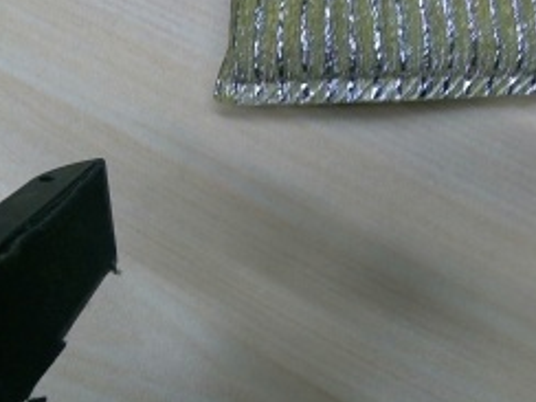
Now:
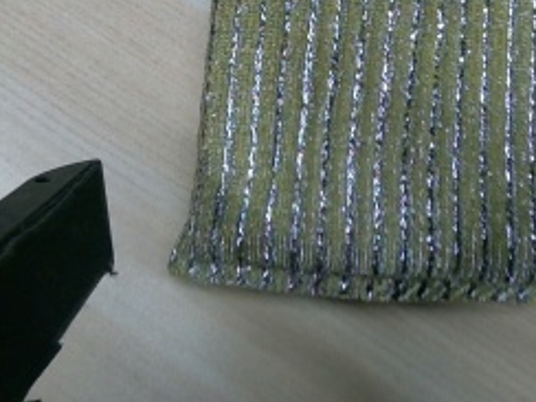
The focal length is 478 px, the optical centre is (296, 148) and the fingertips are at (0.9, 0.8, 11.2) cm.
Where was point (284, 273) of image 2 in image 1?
[321, 83]
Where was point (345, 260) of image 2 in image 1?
[376, 56]
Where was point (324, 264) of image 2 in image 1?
[357, 63]
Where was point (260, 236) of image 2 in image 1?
[298, 43]
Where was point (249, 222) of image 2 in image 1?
[287, 35]
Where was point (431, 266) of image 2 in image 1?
[452, 58]
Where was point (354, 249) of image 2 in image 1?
[383, 48]
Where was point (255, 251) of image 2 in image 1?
[295, 60]
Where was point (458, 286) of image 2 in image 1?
[477, 77]
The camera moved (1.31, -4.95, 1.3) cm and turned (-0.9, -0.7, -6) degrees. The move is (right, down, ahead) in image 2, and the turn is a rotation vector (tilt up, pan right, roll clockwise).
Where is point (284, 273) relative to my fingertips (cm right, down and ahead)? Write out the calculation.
Same point in image 1: (321, 83)
Lens distortion: small
Without the rotation = (321, 83) rotated by (0.9, 0.7, 6) degrees = (334, 79)
Disparity in y = 79 - 273 = -194 px
Pixels from centre = 79 - 148 = -69 px
Depth = (focal length × move down - pixels from centre × move ahead) / disparity = (478 × (-4.95) - (-69) × 1.3) / (-194) = (-2366.1 - (-89.7)) / (-194) = -2276.4 / (-194) = 11.7 cm
Right of the camera = (x - centre x) × depth / focal length = (284 - 296) × 11.7 / 478 = -0.3 cm
Down from the camera = (y - centre y) × depth / focal length = (273 - 148) × 11.7 / 478 = 3.1 cm
Offset = (right, down, depth) - fingertips = (-0.3, 3.1, 11.7) - (0.9, 0.8, 11.2) = (-1.2, 2.3, 0.5) cm
Would the fingertips close on that exact spot? no
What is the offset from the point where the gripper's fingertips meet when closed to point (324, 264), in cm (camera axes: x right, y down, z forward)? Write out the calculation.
Same point in image 1: (357, 63)
Lens distortion: small
Without the rotation = (357, 63) rotated by (0.9, 0.7, 6) degrees = (372, 62)
Disparity in y = 62 - 264 = -202 px
Pixels from centre = 62 - 148 = -86 px
Depth = (focal length × move down - pixels from centre × move ahead) / disparity = (478 × (-4.95) - (-86) × 1.3) / (-202) = (-2366.1 - (-111.8)) / (-202) = -2254.3 / (-202) = 11.2 cm
Right of the camera = (x - centre x) × depth / focal length = (324 - 296) × 11.2 / 478 = 0.7 cm
Down from the camera = (y - centre y) × depth / focal length = (264 - 148) × 11.2 / 478 = 2.7 cm
Offset = (right, down, depth) - fingertips = (0.7, 2.7, 11.2) - (0.9, 0.8, 11.2) = (-0.2, 1.9, 0.0) cm
Would the fingertips close on that exact spot? no
